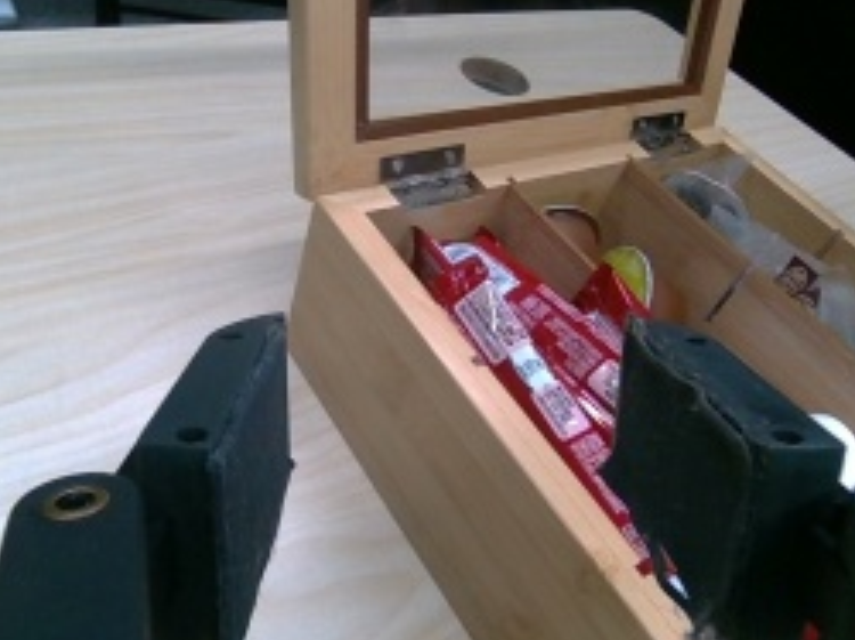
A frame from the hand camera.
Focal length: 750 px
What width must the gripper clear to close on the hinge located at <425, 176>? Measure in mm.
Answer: 21 mm
